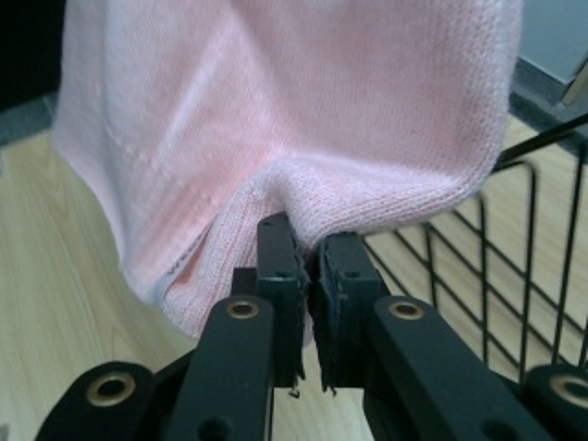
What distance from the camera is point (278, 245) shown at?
0.091 m

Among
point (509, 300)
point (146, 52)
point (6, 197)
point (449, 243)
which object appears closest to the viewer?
point (146, 52)

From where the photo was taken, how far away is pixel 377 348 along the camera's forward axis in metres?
0.068

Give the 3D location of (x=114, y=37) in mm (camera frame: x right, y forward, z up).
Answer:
(-54, 116, 55)

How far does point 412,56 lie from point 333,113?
0.096 ft

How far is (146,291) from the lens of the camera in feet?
0.498

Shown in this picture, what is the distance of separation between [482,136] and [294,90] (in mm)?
56

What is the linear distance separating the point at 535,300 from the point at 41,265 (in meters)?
0.433

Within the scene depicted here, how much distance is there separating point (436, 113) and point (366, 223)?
1.16 inches

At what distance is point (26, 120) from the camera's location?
1.344 meters

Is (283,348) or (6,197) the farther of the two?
(6,197)

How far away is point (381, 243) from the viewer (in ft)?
1.208

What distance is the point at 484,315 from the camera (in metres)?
0.303

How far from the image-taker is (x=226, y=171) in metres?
0.137

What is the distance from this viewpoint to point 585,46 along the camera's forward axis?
3.962 feet

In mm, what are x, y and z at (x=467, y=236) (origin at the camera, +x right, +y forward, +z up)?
(157, 374, -14)

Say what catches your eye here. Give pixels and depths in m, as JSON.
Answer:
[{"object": "fabric", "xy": [293, 111], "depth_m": 0.126}]
